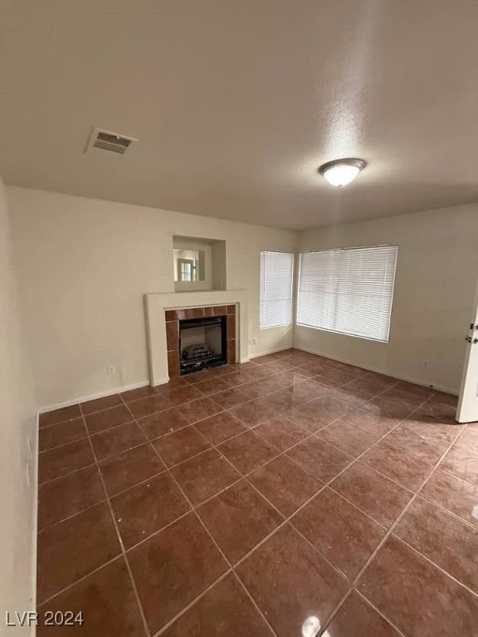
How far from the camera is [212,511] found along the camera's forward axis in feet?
5.41

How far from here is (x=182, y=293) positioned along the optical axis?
11.8 ft

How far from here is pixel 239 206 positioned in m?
3.23

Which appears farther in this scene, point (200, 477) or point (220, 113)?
point (200, 477)

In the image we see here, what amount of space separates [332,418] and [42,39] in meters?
3.28

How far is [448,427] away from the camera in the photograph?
257 cm

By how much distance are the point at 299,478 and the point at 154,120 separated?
8.48 feet

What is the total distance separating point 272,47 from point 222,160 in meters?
1.00

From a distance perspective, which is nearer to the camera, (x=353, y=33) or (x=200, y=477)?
(x=353, y=33)

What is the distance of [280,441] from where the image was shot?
2334 mm

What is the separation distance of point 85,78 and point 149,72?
0.30 meters

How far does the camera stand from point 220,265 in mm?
4211

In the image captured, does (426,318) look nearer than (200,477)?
No

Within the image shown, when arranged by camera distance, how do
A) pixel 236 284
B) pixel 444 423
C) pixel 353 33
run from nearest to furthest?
pixel 353 33 < pixel 444 423 < pixel 236 284

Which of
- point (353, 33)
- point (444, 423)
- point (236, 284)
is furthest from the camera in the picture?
point (236, 284)

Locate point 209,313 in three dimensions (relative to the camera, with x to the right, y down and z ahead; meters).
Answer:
(-0.46, -0.07, 3.94)

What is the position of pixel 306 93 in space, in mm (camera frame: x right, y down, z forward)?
(329, -1098, 1219)

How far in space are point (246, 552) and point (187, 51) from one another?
95.3 inches

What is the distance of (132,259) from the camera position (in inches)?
126

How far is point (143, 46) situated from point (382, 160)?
5.79ft

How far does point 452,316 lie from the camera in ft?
10.5

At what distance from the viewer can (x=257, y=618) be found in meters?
1.14

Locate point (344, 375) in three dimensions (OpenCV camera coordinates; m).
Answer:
(1.65, 0.89, 3.90)
